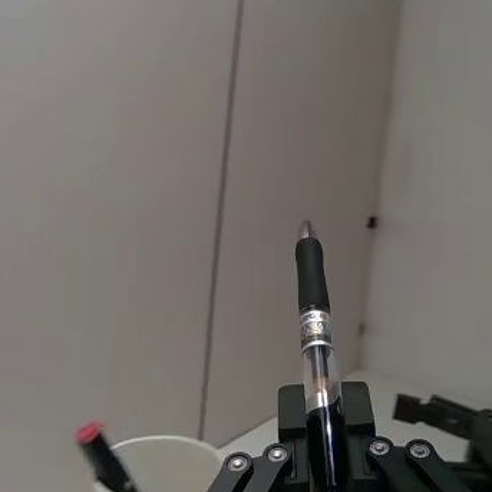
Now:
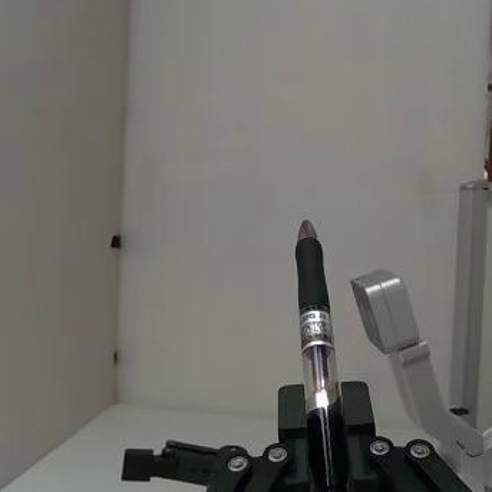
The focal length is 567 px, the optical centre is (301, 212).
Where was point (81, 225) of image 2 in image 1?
[344, 204]
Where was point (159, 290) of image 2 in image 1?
[408, 271]
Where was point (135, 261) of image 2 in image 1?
[388, 243]
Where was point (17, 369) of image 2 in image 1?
[288, 322]
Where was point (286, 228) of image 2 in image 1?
out of view
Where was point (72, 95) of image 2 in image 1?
[347, 87]
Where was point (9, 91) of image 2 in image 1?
[301, 83]
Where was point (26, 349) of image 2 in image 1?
[295, 306]
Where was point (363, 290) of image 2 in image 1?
out of view
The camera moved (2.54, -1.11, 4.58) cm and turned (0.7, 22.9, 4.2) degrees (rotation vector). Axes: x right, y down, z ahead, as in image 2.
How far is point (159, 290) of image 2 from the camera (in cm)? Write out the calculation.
Same point in image 1: (408, 271)
Lens distortion: small
Without the rotation = (408, 271) rotated by (-0.7, -22.9, -4.2) degrees = (183, 279)
Shift in x = 183 - 159 = 24 px
Pixels from centre = 183 - 301 = -118 px
Depth = (focal length * move right - pixels from centre * move ahead) / shift = (567 * 2.54 - (-118) * 4.58) / 24 = (1440.18 - (-540.44)) / 24 = 1980.62 / 24 = 82.5 cm
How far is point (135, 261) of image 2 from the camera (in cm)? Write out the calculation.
Same point in image 1: (388, 243)
Lens distortion: small
Without the rotation = (388, 243) rotated by (-0.7, -22.9, -4.2) degrees = (160, 253)
Shift in x = 160 - 135 = 25 px
Pixels from centre = 160 - 301 = -141 px
Depth = (focal length * move right - pixels from centre * move ahead) / shift = (567 * 2.54 - (-141) * 4.58) / 25 = (1440.18 - (-645.78)) / 25 = 2085.96 / 25 = 83.4 cm
